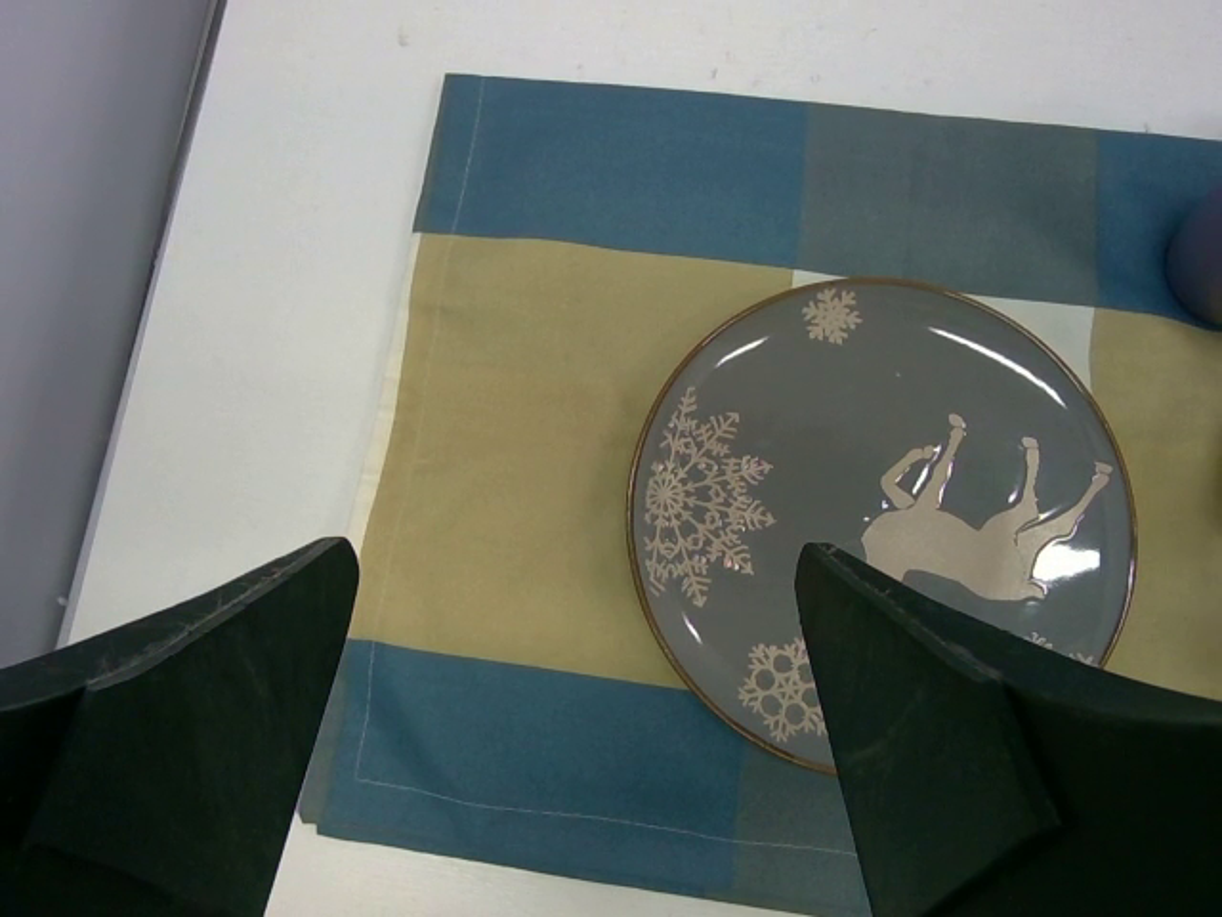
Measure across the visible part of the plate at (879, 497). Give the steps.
Physical span ≈ 21.3 cm
Edges: (639, 597), (1099, 415)
Span in the image = √((1099 − 639)² + (597 − 415)²) = 495 px
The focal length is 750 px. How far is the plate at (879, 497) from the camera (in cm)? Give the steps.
Distance from the camera = focal length × physical span ÷ span in the image = 750 × 21.3 ÷ 495 = 32.3 cm
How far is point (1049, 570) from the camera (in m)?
0.314
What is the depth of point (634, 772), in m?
0.317
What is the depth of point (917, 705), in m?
0.092
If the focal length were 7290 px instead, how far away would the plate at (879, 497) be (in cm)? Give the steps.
Distance from the camera = focal length × physical span ÷ span in the image = 7290 × 21.3 ÷ 495 = 313.7 cm
